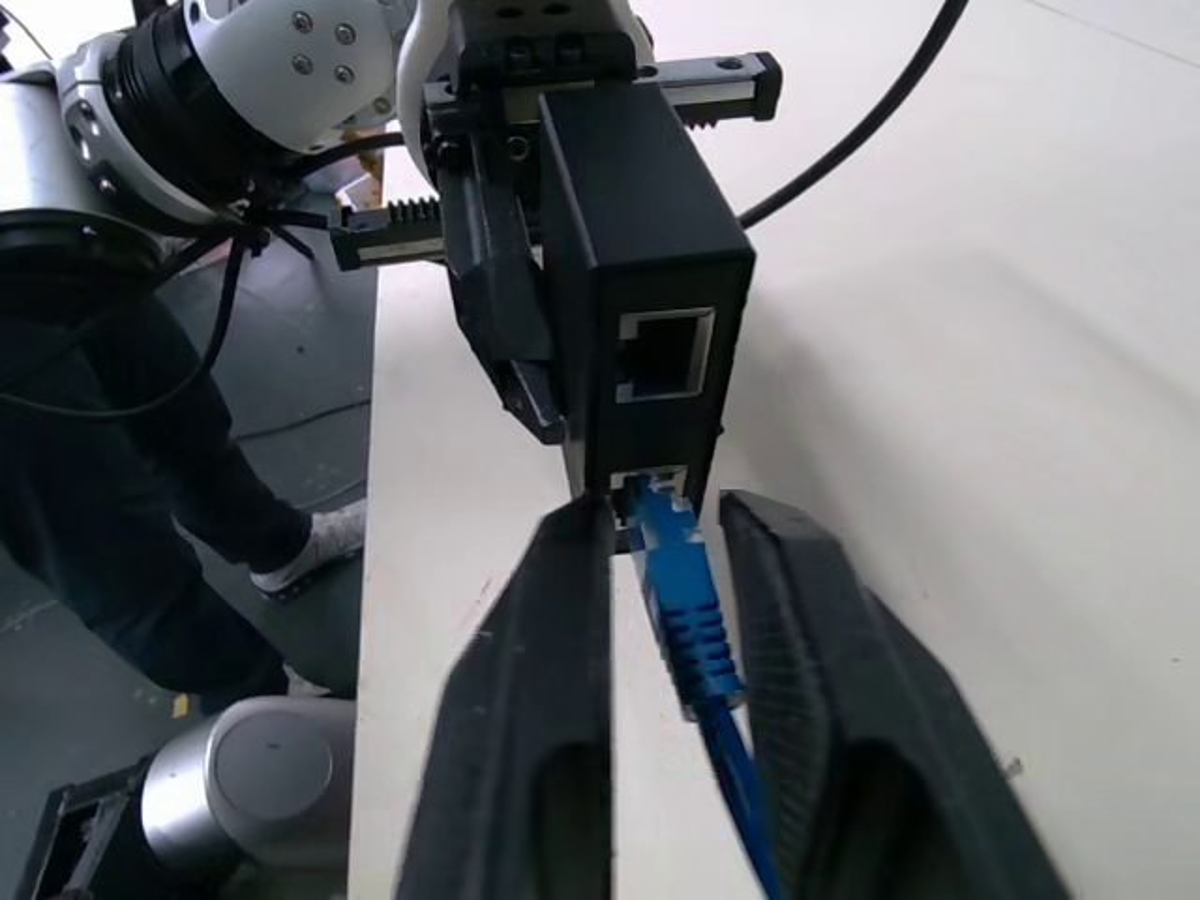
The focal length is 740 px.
- Please tell me the depth of the port at (664, 345) as seen from the camera. I need it in centimeters. No need to be exact.
- 10 centimeters
